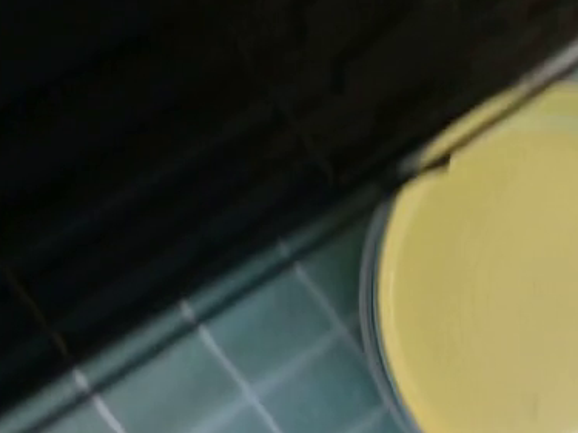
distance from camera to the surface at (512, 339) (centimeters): 41.3
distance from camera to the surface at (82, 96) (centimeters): 40.3
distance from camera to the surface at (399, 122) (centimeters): 43.8
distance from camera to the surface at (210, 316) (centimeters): 40.3
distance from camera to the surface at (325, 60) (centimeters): 43.3
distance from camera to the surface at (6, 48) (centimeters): 40.1
